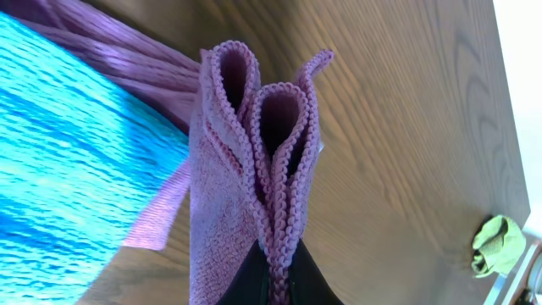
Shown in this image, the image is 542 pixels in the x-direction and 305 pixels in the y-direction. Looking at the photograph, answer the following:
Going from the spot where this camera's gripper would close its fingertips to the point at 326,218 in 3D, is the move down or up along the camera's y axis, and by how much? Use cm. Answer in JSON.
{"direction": "down", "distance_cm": 4.5}

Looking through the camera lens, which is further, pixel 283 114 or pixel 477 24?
pixel 477 24

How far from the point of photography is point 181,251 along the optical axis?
0.236m

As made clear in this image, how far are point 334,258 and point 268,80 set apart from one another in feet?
0.832

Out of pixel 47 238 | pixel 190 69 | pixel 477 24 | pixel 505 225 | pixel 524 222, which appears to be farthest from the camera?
pixel 524 222

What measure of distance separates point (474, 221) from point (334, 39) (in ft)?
2.003

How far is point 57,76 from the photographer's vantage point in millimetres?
116

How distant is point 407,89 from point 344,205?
0.172 metres

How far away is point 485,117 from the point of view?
51.8 centimetres

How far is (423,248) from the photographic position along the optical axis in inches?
20.18

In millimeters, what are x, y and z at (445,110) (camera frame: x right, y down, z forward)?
(268, -66, 425)

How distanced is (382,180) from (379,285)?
0.655 ft

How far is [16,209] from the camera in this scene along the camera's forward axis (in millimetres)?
120

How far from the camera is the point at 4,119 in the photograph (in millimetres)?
110

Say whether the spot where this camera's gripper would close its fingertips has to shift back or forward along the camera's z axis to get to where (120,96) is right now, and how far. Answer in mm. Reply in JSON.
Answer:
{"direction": "forward", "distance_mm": 40}

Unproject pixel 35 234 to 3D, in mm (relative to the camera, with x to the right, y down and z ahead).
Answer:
(-109, 37, 125)

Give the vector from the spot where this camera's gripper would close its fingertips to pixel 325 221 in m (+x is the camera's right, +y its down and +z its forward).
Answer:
(0.065, 0.049, 0.238)

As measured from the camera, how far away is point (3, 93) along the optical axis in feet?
0.353

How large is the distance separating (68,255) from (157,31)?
0.470ft

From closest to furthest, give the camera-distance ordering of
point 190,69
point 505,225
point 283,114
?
point 283,114 < point 190,69 < point 505,225

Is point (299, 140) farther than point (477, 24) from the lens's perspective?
No

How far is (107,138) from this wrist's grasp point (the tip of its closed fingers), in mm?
98

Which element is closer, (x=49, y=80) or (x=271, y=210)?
(x=271, y=210)

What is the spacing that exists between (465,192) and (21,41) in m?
0.680

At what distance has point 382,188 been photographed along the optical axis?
38.3 cm

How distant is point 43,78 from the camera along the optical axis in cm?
11.3

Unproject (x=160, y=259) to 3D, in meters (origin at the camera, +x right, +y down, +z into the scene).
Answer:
(-0.093, 0.088, 0.228)
